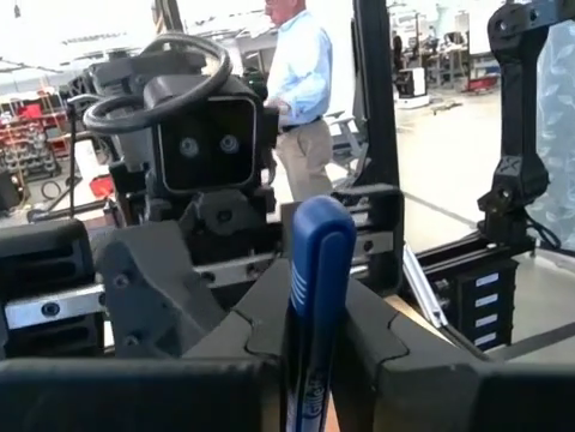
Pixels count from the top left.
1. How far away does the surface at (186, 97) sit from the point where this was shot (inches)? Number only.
6.3
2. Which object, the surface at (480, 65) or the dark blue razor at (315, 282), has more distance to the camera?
surface at (480, 65)
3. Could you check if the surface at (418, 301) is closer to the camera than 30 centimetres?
no
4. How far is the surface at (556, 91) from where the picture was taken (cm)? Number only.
219.4
